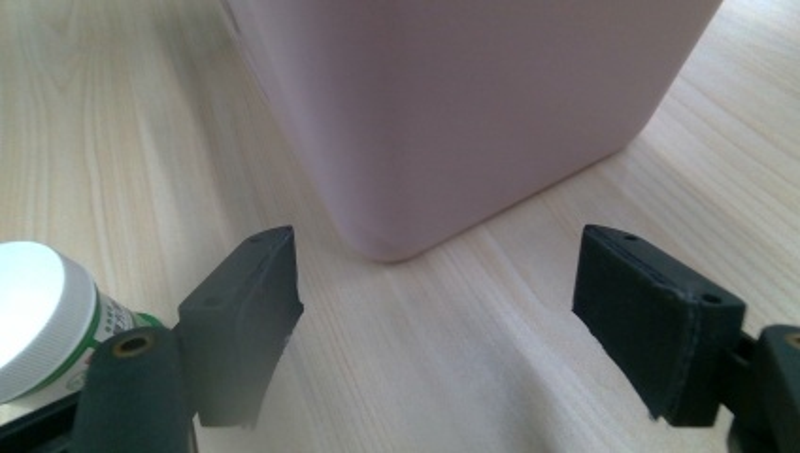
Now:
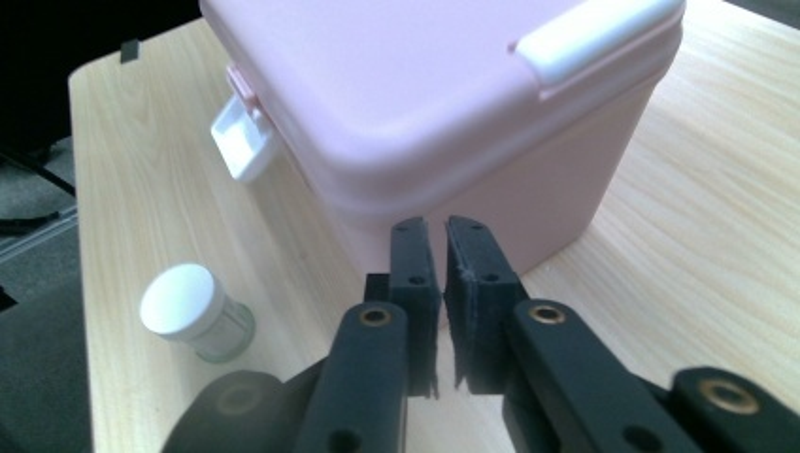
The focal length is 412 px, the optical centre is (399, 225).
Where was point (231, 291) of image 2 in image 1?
[141, 291]
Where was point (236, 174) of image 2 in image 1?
moved
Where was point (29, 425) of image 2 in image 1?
out of view
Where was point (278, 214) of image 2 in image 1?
[237, 171]
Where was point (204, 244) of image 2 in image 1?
[112, 209]
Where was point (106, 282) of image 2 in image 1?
out of view
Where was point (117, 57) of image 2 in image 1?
out of view
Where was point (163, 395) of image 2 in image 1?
out of view
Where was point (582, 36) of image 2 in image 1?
out of view
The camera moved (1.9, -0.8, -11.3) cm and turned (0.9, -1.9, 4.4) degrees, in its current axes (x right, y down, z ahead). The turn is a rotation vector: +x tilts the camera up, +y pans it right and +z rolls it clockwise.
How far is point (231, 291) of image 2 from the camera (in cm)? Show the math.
Same point in image 1: (141, 291)
Lens distortion: small
With the camera's turn undone = (141, 291) rotated by (-0.9, 1.9, -4.4) degrees = (165, 315)
Disparity in x = 165 - 231 = -66 px
Pixels from centre = 165 - 399 = -234 px
Depth = (focal length * move right - pixels from centre * move ahead) / disparity = (412 * 1.9 - (-234) * (-11.3)) / (-66) = (782.8 - 2644.2) / (-66) = -1861.4 / (-66) = 28.2 cm
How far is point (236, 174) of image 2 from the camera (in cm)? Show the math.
Same point in image 1: it moved, so can't triangulate
Estimated depth: about 19.0 cm
